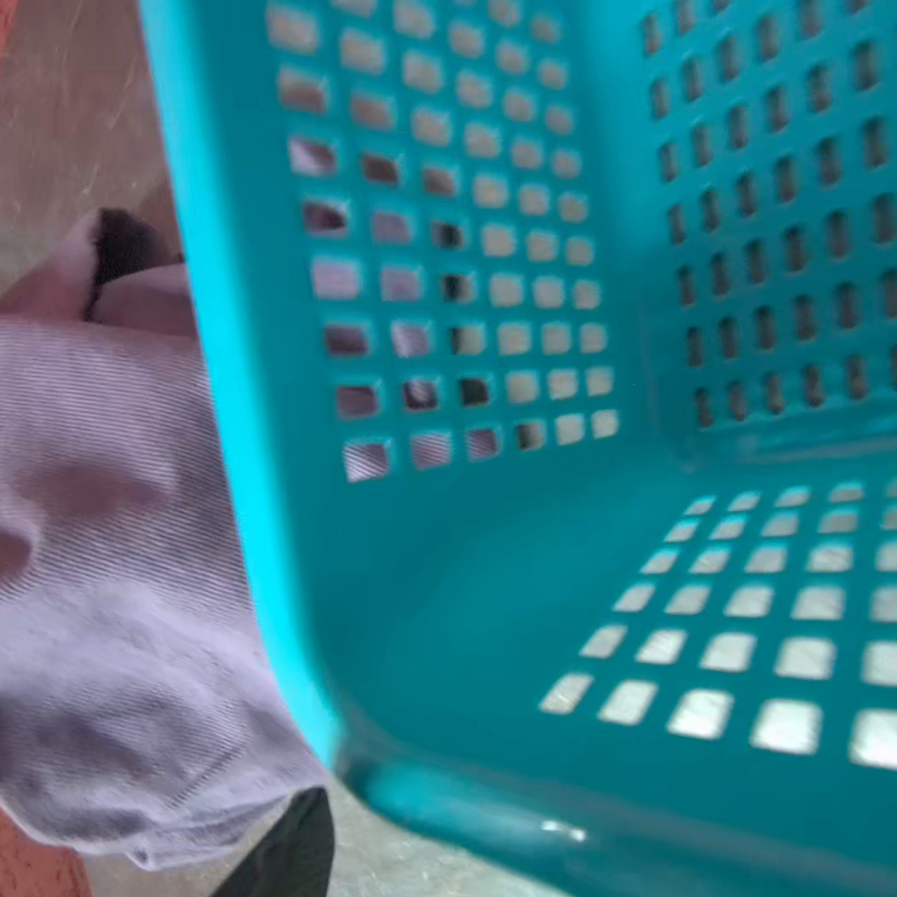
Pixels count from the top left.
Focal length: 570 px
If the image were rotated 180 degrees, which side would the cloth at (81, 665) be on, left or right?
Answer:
Right.
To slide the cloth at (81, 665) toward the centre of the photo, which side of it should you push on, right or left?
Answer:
Left.
